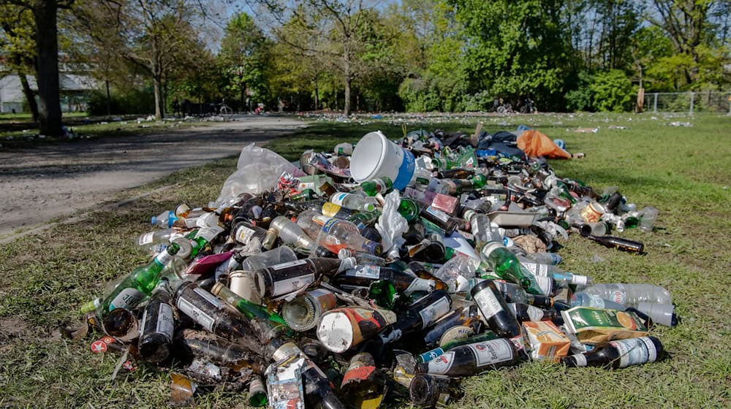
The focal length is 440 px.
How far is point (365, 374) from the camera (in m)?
1.768
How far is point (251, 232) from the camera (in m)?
2.730
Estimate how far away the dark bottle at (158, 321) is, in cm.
196.6
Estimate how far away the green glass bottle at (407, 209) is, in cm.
324.4
